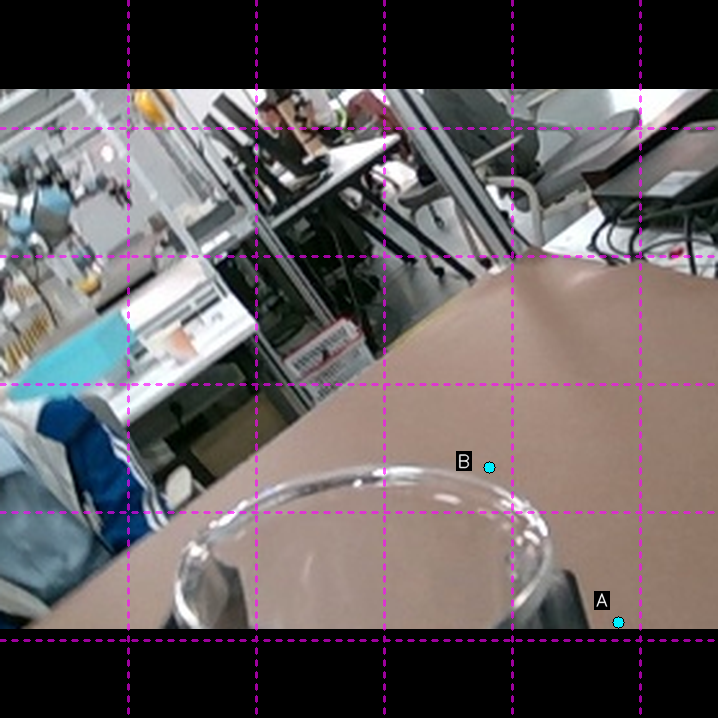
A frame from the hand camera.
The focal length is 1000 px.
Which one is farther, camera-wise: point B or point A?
point B
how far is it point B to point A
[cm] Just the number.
31.2
